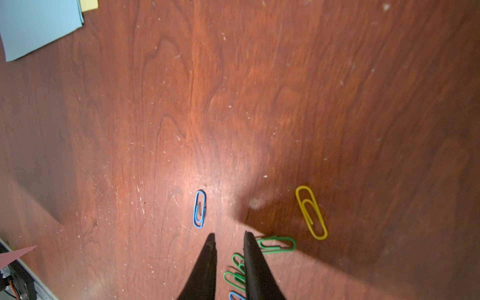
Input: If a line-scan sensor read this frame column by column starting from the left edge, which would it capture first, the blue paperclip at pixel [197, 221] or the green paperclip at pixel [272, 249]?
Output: the blue paperclip
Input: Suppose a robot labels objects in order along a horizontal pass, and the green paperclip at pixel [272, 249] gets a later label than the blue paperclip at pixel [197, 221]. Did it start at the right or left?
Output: left
